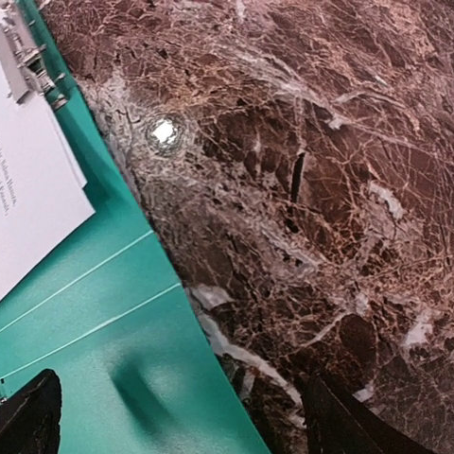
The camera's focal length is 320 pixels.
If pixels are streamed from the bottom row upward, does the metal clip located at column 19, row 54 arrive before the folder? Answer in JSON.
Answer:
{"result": "no"}
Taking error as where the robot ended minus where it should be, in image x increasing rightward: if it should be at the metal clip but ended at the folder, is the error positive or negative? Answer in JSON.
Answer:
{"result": "positive"}
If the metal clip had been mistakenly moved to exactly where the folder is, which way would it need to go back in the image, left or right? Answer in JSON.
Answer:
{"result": "left"}
